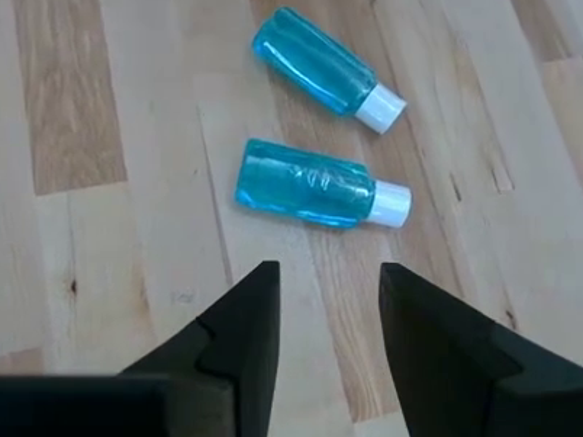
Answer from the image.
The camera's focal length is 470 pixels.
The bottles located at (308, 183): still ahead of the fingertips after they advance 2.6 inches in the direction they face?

yes

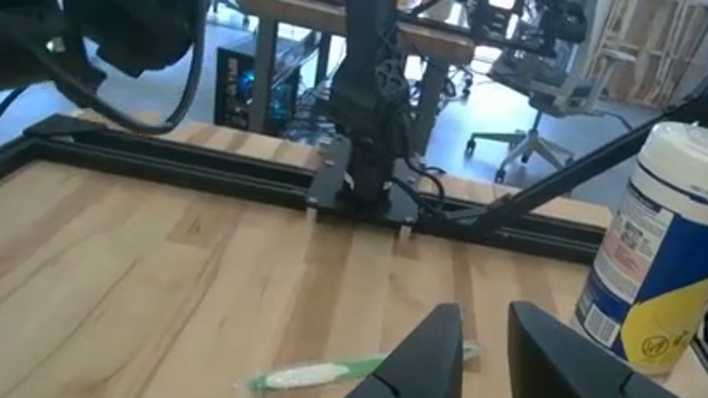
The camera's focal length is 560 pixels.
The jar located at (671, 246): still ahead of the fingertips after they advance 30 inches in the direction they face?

no

